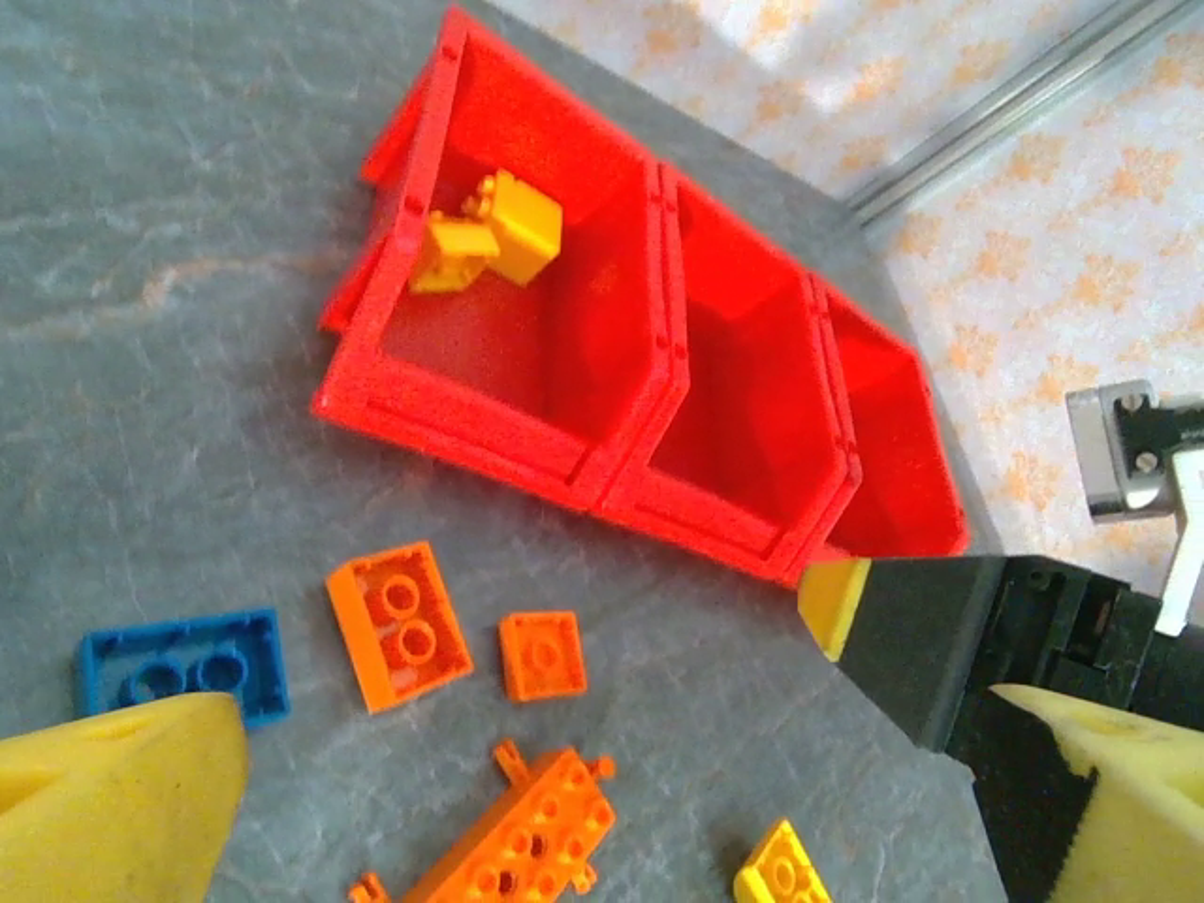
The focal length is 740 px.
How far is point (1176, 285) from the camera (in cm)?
60.8
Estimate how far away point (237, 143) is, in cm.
30.7
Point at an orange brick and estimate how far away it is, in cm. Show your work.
Pixel: (397, 627)
Opposite edges: (347, 643), (450, 606)
Apparent size = sqrt((450 - 347)^2 + (643 - 606)^2) = 109 px
Physical size ≈ 3.5 cm
Distance from the camera = focal length * physical size / apparent size = 740 * 3.5 / 109 = 23.8 cm
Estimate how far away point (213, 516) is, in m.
0.241
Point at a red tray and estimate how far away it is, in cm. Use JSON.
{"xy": [490, 405], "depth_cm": 27.6}
